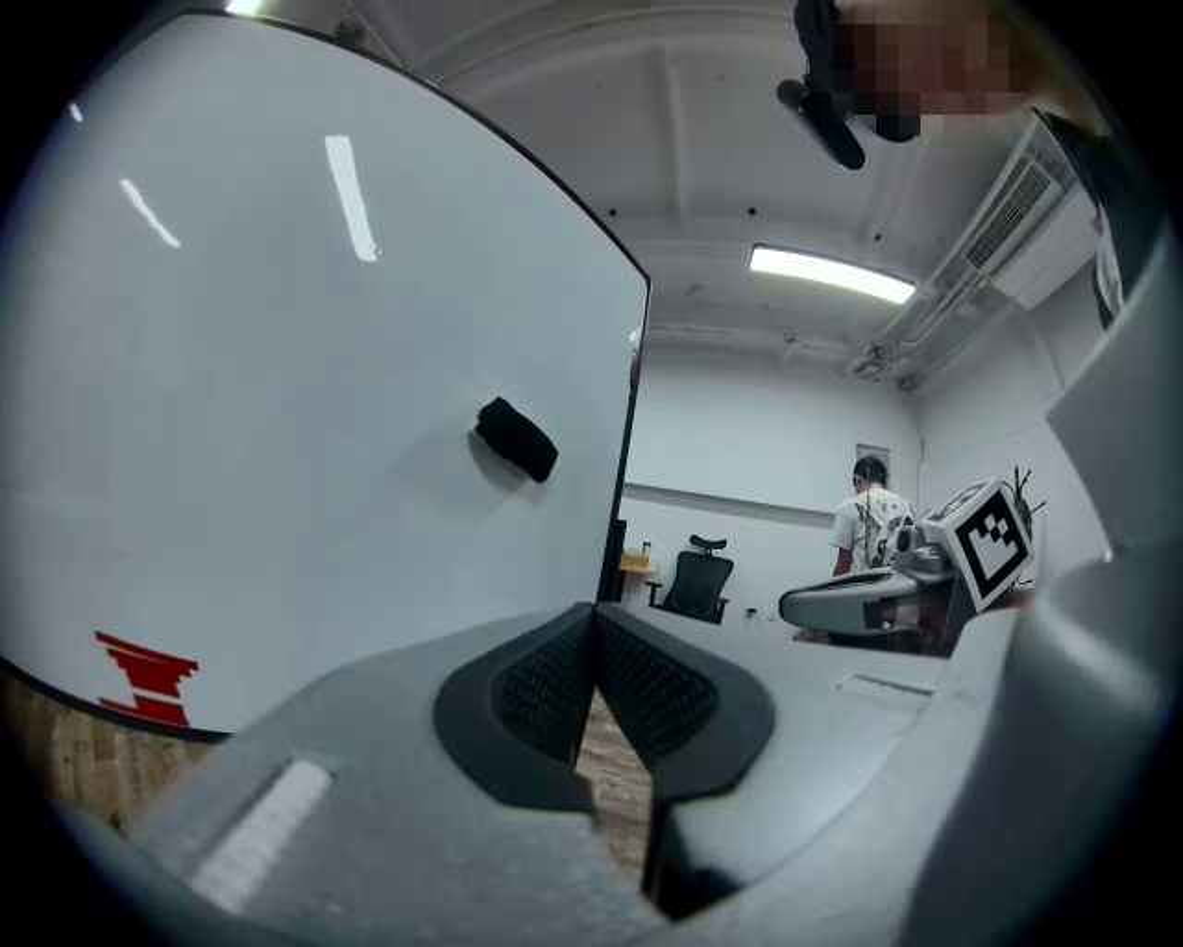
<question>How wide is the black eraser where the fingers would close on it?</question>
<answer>5.7 cm.</answer>
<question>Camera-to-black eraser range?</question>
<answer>31.3 cm.</answer>
